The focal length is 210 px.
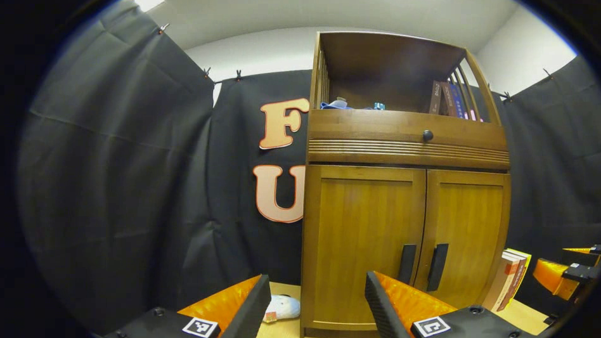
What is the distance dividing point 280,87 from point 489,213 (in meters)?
1.23

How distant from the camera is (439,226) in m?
0.36

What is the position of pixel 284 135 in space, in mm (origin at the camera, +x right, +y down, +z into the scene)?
(-84, -204, 1066)

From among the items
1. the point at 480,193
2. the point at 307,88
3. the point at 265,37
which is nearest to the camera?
the point at 480,193

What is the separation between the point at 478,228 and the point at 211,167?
1.23 m

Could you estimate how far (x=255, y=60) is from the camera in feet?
4.34

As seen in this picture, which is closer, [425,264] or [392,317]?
[392,317]

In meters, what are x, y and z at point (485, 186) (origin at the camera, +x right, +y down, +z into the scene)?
(0.444, 0.038, 0.337)

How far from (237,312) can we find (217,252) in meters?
1.09

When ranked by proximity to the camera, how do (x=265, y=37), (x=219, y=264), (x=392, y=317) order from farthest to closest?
(x=265, y=37) > (x=219, y=264) > (x=392, y=317)

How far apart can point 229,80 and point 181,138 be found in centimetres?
62.8

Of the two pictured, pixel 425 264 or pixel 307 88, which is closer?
pixel 425 264

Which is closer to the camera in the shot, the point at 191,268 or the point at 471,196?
the point at 471,196

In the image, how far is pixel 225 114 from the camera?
1.19 m

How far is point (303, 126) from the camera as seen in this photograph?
3.446 ft

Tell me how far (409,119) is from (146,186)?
95.9 cm

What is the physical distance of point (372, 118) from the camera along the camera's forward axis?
1.460 ft

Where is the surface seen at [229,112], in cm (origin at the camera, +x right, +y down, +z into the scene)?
(-45.2, -41.0, 119.4)

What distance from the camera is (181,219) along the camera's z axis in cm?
86.3

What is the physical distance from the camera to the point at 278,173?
1.02 meters

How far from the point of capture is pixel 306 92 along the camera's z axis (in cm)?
111.5

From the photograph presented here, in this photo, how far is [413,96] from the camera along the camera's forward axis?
2.650 ft

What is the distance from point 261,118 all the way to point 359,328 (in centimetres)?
117.9
